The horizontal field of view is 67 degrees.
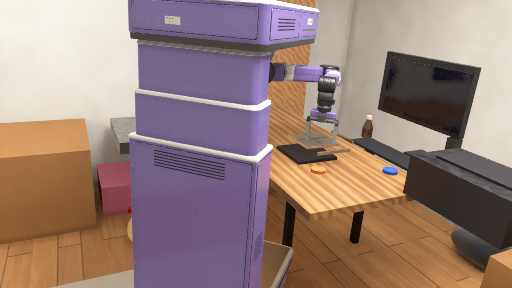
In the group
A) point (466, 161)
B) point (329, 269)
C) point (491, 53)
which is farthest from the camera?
point (491, 53)

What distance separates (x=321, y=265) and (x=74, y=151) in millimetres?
1627

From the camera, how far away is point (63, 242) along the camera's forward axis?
237.9 centimetres

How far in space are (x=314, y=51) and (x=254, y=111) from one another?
103.52 inches

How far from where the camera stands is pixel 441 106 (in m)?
1.901

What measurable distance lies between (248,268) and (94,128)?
2.160 m

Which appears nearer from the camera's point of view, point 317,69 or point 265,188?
point 265,188

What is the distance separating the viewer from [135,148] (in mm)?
1400

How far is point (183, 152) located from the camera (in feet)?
4.377

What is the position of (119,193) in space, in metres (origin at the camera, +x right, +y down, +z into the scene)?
(-0.939, 0.341, 2.673)

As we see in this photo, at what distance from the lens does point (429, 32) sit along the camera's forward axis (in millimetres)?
2939

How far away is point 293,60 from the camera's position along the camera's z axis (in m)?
2.868

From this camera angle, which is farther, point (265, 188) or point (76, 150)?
point (76, 150)

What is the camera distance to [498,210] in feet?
4.033

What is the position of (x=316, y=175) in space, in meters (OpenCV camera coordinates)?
(0.265, 0.138, 1.701)

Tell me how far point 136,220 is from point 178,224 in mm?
187

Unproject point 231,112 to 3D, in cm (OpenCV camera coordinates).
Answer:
(-7.8, -10.1, 124.1)

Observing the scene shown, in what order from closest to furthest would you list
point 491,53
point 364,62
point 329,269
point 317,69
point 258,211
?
point 258,211 → point 317,69 → point 329,269 → point 491,53 → point 364,62

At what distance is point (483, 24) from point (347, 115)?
1.557m

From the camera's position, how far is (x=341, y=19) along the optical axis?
3.677 metres

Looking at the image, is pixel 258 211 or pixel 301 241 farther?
pixel 301 241

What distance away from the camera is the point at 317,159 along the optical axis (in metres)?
1.837

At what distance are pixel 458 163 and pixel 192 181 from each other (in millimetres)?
974
